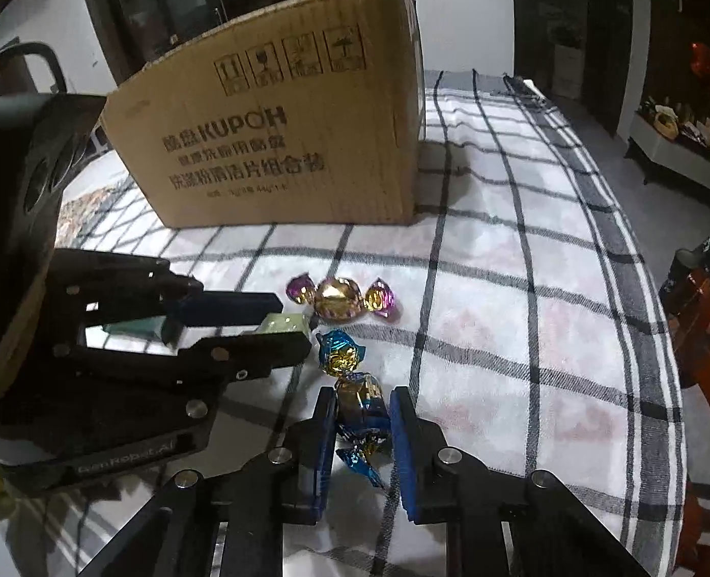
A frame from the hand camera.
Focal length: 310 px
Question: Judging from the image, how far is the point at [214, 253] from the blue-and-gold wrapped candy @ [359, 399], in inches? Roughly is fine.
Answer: Close to 7 inches.

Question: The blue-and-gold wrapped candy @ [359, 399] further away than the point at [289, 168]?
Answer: no

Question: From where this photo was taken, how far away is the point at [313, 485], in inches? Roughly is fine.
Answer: It's about 3 inches away.

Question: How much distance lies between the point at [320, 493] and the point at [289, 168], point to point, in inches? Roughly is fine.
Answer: Around 7 inches, point to point.

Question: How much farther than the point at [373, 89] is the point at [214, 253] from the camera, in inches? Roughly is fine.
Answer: Around 4 inches, I think.

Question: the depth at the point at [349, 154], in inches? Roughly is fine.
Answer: The depth is 7 inches.

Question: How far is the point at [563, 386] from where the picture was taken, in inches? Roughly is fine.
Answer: Roughly 5 inches from the viewpoint.

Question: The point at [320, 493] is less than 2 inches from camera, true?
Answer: no

